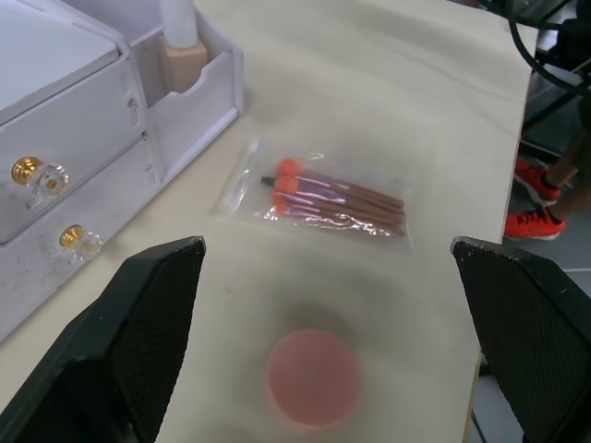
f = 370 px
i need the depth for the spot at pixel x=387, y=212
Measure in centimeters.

In camera coordinates, the spot at pixel x=387, y=212 has a depth of 28.8 cm.

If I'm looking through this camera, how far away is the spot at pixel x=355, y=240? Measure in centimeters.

The range from the camera to the spot at pixel x=355, y=240 is 27.2 cm.

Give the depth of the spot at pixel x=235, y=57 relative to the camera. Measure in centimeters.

In this image, the depth of the spot at pixel x=235, y=57 is roughly 29.9 cm.

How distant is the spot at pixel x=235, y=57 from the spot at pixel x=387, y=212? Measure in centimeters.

A straight line from the spot at pixel x=387, y=212 to the spot at pixel x=235, y=57 would be 17.7 cm long.

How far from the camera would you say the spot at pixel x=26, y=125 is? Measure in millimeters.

In camera coordinates, the spot at pixel x=26, y=125 has a depth of 159 mm.

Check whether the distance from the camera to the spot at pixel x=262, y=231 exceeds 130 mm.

Yes

